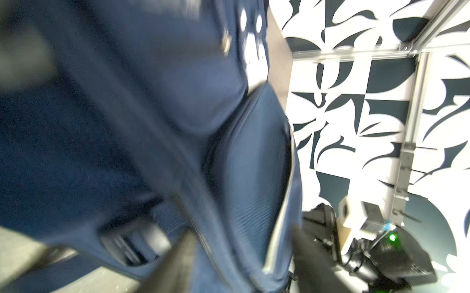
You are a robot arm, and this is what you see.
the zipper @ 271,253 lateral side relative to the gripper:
Right
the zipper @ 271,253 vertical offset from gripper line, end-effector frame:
68 millimetres down
